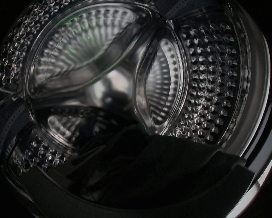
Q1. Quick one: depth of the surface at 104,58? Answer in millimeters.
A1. That's 106 millimeters.

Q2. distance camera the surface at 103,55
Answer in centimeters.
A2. Looks like 10.3 centimeters.

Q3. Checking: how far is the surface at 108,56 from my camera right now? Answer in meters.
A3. 0.106 meters, roughly.

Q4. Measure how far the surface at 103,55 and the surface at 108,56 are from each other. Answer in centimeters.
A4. I get 0.8 centimeters.

